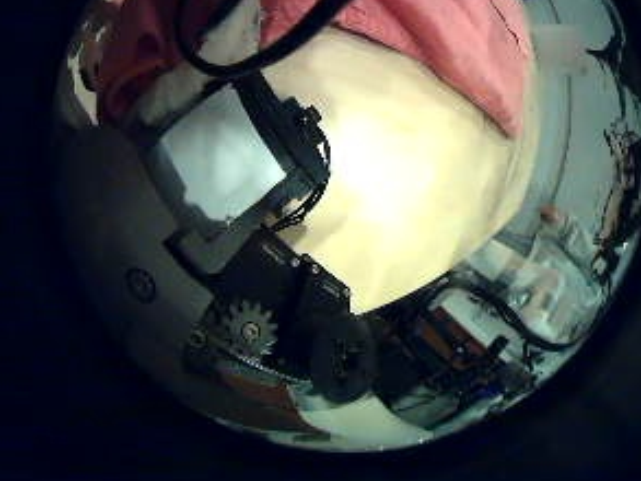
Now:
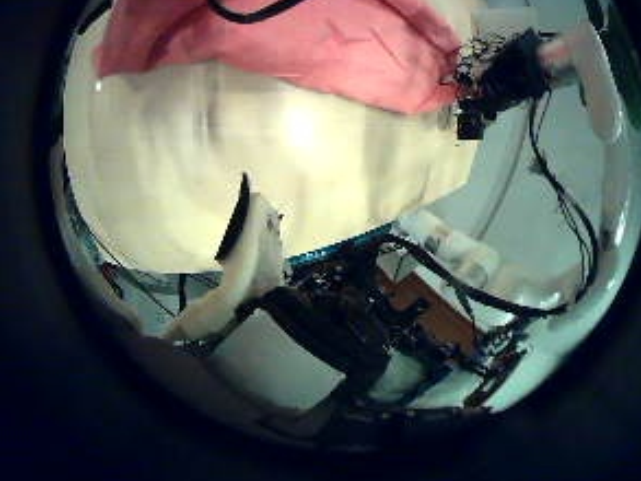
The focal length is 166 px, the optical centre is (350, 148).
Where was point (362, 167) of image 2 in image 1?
[476, 186]
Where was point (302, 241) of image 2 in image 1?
[388, 293]
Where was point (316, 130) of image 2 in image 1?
[455, 125]
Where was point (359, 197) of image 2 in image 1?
[463, 228]
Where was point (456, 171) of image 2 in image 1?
[519, 195]
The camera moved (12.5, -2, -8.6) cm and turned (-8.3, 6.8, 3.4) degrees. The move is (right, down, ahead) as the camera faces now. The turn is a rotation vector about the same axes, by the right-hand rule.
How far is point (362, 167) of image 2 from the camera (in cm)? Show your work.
Same point in image 1: (476, 186)
Lens distortion: too large to triangulate
Estimated depth ~ 29.0 cm
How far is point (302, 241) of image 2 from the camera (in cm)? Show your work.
Same point in image 1: (388, 293)
Lens distortion: too large to triangulate
Estimated depth ~ 27.6 cm
